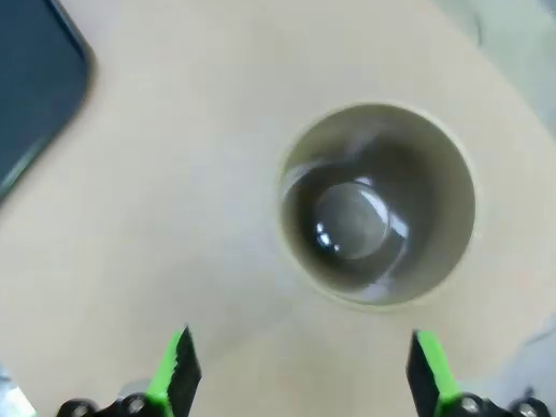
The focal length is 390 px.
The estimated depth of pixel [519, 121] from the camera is 0.296 m.
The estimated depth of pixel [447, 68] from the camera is 0.308 m.
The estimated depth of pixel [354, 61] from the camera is 0.318 m.
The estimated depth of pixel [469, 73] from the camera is 0.305 m.
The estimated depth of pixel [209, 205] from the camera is 0.323 m.
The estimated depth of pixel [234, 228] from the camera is 0.319 m.
